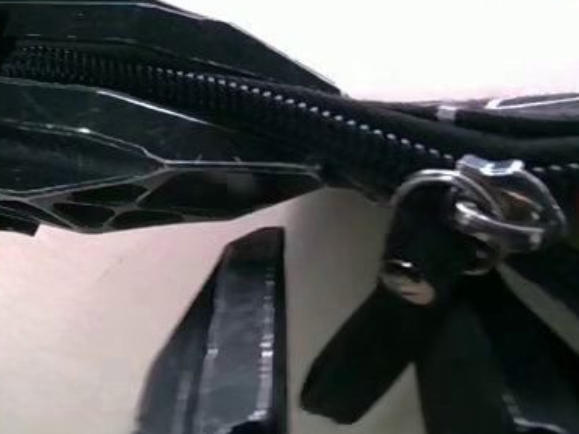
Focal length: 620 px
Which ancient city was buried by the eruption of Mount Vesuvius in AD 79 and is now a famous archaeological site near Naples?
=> Pompeii was buried by that eruption, as was nearby Herculaneum.
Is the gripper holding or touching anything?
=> The dark gripper fingers at the bottom are close to the black pull strap, but it isn't clear from this view whether they are touching it.
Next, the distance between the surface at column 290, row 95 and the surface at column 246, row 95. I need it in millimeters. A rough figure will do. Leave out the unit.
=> 5
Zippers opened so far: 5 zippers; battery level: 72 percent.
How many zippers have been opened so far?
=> 5 zippers have been opened so far.
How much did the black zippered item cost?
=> I can't tell its price from the photo.
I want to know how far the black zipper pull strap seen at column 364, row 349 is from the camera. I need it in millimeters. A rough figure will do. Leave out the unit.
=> 80
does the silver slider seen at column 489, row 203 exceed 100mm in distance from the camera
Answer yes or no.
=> no
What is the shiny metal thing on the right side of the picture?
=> It is a silver zipper slider with a ring attached to it.
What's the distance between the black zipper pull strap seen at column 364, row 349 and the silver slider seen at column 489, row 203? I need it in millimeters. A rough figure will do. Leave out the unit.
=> 26
